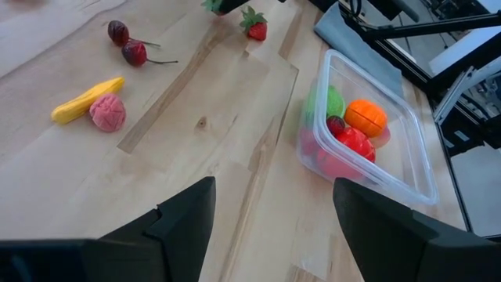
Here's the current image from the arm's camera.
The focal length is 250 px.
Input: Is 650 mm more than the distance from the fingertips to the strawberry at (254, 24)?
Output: yes
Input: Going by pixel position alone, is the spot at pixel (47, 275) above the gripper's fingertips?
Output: no
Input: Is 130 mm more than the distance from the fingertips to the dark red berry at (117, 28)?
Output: no
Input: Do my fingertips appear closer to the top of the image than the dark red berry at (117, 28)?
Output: no
